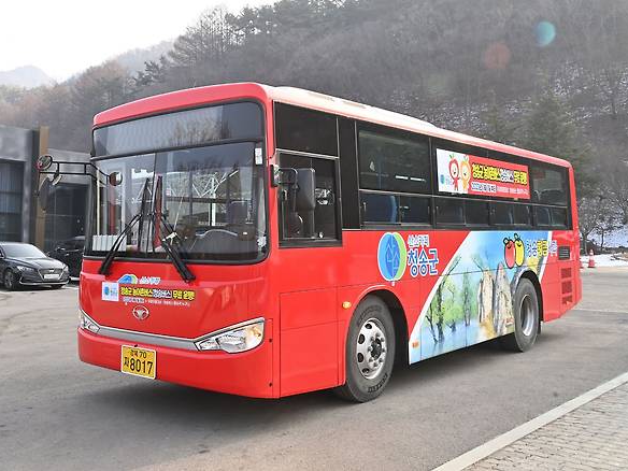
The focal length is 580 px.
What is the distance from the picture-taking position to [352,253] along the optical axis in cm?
538

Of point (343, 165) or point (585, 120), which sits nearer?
point (343, 165)

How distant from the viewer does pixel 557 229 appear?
9.61m

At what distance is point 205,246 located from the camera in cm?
472

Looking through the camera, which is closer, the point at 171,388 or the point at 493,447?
the point at 493,447

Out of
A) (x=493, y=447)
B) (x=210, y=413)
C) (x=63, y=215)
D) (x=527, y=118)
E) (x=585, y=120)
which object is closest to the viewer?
(x=493, y=447)

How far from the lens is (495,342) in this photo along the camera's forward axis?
8626 mm

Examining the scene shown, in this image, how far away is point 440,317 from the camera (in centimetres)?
656

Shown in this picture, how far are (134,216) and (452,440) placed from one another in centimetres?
330

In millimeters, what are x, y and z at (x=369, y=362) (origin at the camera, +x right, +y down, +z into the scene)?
(536, 1232, 5591)

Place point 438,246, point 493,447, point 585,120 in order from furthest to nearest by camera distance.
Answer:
point 585,120 → point 438,246 → point 493,447

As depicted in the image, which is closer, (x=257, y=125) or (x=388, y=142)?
(x=257, y=125)

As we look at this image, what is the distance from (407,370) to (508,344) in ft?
6.89

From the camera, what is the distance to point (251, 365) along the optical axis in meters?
4.48

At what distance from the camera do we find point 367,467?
13.1 feet

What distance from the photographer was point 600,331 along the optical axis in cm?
1008

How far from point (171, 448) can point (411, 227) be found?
330 cm

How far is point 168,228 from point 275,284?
1.12 meters

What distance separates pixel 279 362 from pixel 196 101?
233cm

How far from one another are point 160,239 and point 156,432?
5.24 feet

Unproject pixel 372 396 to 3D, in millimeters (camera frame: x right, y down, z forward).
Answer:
(569, 1560, 5610)

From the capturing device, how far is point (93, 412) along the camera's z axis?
5.30 metres

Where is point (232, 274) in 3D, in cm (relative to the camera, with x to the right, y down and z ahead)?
(-64, 31, 455)
